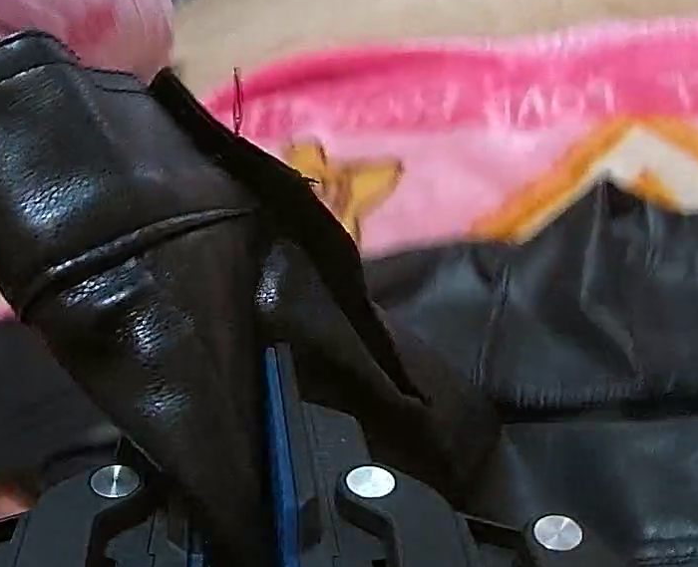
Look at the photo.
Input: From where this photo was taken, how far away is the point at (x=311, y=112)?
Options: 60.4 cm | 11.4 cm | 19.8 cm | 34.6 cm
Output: 60.4 cm
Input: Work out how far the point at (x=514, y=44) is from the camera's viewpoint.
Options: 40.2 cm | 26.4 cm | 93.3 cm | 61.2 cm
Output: 61.2 cm
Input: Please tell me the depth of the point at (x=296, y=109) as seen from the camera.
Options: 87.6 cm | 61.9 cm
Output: 61.9 cm
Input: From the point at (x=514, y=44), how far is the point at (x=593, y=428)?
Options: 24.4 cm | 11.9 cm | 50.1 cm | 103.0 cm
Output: 50.1 cm
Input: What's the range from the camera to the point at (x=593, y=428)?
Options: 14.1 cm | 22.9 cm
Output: 22.9 cm
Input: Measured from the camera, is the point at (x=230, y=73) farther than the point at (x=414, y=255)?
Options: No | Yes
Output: Yes
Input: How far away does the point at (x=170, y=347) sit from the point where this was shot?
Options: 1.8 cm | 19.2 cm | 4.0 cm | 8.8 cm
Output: 8.8 cm
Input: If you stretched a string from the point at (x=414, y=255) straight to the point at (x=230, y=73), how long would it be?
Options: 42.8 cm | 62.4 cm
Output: 62.4 cm
